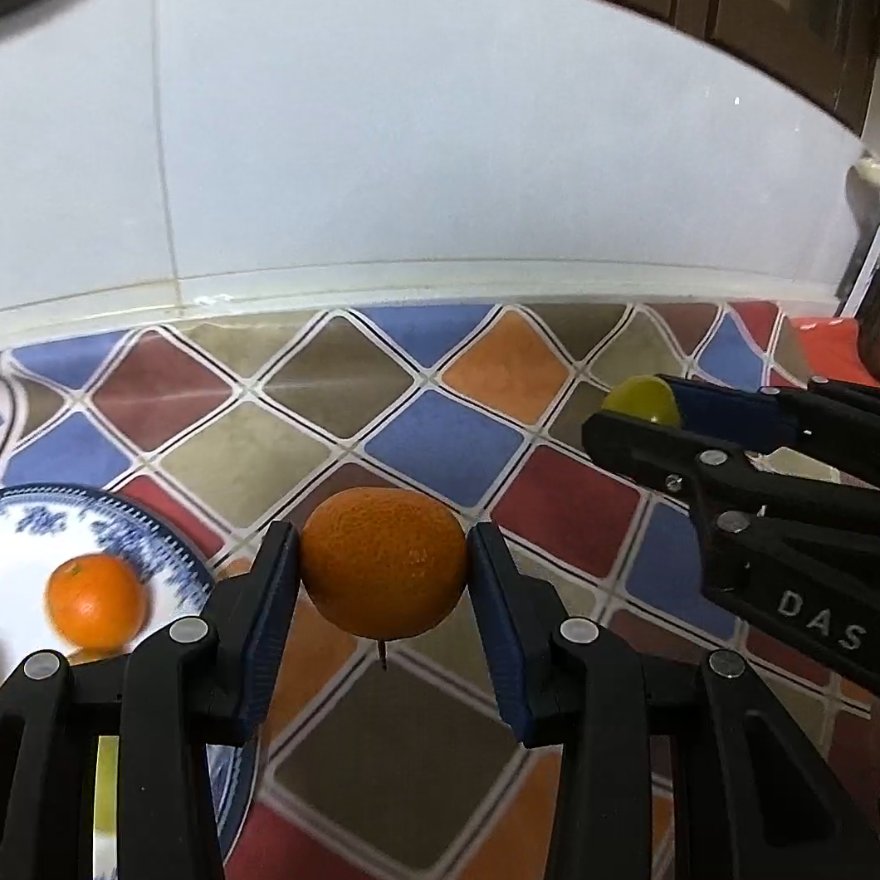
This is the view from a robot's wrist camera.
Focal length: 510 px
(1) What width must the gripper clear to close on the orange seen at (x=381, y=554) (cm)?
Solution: around 3.6 cm
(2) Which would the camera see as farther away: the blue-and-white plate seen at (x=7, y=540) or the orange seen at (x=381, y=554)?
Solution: the blue-and-white plate
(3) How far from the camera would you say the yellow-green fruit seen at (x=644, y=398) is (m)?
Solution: around 0.147 m
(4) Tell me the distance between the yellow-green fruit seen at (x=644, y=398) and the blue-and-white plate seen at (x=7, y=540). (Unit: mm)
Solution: around 272 mm
